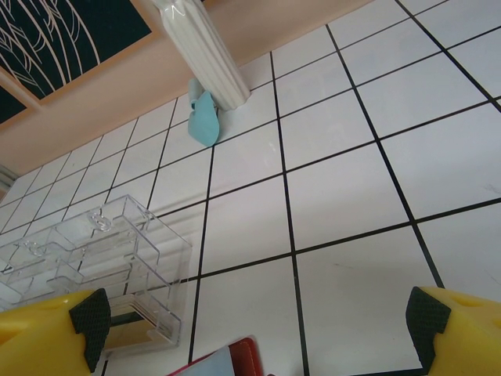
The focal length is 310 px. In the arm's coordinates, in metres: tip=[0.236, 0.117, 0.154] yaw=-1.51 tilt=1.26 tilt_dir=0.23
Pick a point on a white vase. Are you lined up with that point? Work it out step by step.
White vase: at (207, 54)
Spot straight below the gripper: below the image
Gap right in the image: about -0.088 m
Gap up in the image: about 0.371 m
Image right, in the arm's axes = (cos(yaw), sin(yaw)) = (cos(-1.51), sin(-1.51)) = (0.061, -0.998)
Image up, in the arm's axes = (-sin(yaw), cos(yaw)) = (0.998, 0.061)
Move = gap right * image right + gap up * image up = -0.088 * (0.061, -0.998) + 0.371 * (0.998, 0.061) = (0.365, 0.110) m
Target = tip + move = (0.236, 0.117) + (0.365, 0.110) = (0.601, 0.227) m
Length of the move = sqrt(0.365^2 + 0.110^2) = 0.381 m
Lined up (within 0.02 m)? 0.381 >= 0.02, so no
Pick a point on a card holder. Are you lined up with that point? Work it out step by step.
Card holder: at (235, 356)
Spot straight below the gripper: below the image
Gap right in the image: about -0.090 m
Gap up in the image: about 0.032 m
Image right, in the arm's axes = (cos(yaw), sin(yaw)) = (cos(-1.51), sin(-1.51)) = (0.061, -0.998)
Image up, in the arm's axes = (-sin(yaw), cos(yaw)) = (0.998, 0.061)
Move = gap right * image right + gap up * image up = -0.090 * (0.061, -0.998) + 0.032 * (0.998, 0.061) = (0.026, 0.092) m
Target = tip + move = (0.236, 0.117) + (0.026, 0.092) = (0.262, 0.209) m
Length of the move = sqrt(0.026^2 + 0.092^2) = 0.096 m
Lined up (within 0.02 m)? 0.096 >= 0.02, so no
